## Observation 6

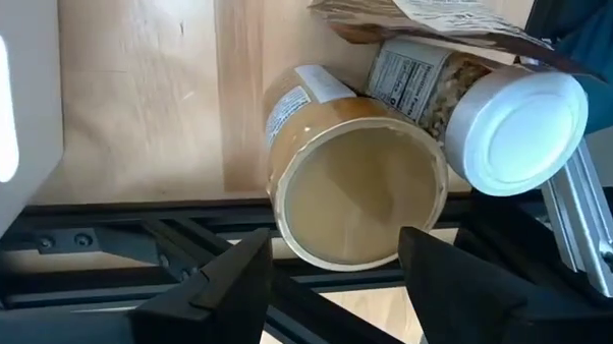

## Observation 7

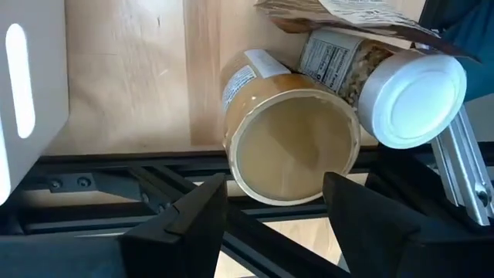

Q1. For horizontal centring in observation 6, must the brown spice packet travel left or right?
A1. left

